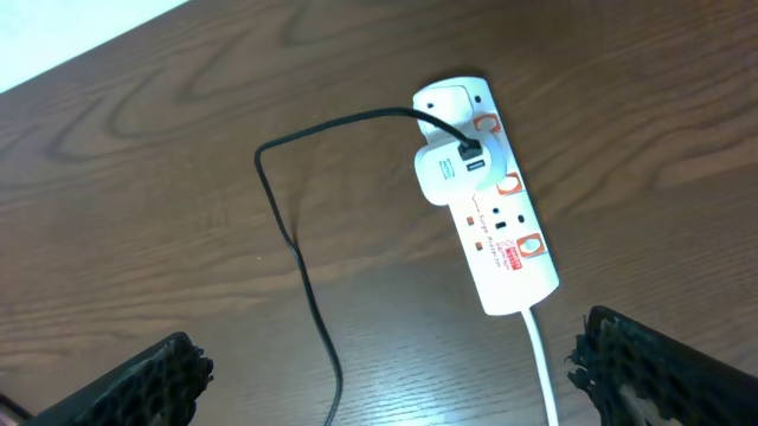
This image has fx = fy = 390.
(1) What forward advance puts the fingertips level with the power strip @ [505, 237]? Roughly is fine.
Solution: 21 cm
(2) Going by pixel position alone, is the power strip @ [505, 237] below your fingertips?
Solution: no
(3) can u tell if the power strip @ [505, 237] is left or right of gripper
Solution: right
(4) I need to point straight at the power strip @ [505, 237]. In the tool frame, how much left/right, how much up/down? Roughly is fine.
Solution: right by 10 cm, then down by 8 cm
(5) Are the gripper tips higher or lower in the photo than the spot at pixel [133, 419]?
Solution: higher
